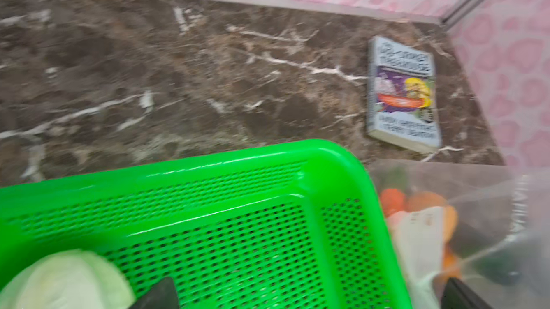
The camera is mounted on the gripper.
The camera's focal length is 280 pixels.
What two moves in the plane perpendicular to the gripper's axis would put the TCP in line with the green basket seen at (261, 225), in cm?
5.3 to the left and 15.9 down
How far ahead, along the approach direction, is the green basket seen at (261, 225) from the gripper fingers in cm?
19.9
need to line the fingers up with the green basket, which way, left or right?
left
